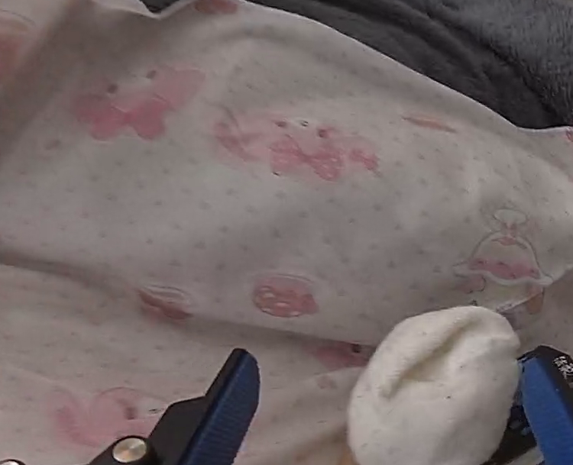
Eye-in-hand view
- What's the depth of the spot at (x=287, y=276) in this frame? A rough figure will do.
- The spot at (x=287, y=276) sits about 21 cm away.
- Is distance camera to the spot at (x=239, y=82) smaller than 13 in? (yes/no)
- Yes.
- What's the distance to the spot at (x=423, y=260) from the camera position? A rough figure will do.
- 21 cm.
